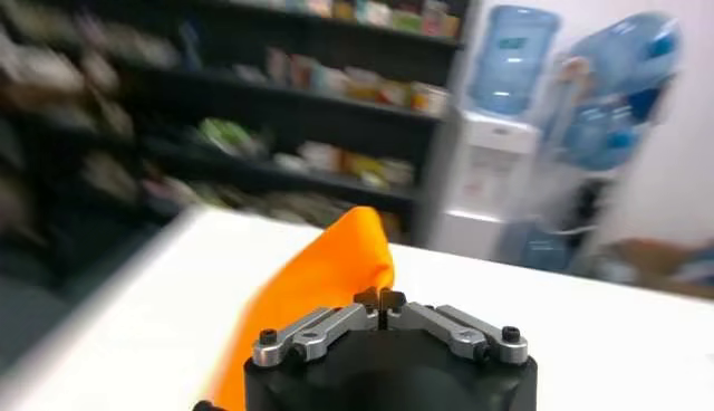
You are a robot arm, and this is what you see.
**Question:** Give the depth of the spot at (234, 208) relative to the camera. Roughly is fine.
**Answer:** Approximately 200 centimeters

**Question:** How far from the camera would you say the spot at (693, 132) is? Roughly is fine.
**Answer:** Approximately 179 centimeters

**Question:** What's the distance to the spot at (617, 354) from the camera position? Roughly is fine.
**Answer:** Approximately 50 centimeters

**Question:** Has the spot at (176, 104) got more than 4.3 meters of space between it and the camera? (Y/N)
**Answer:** N

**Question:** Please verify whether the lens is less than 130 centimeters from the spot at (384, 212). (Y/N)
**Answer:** N

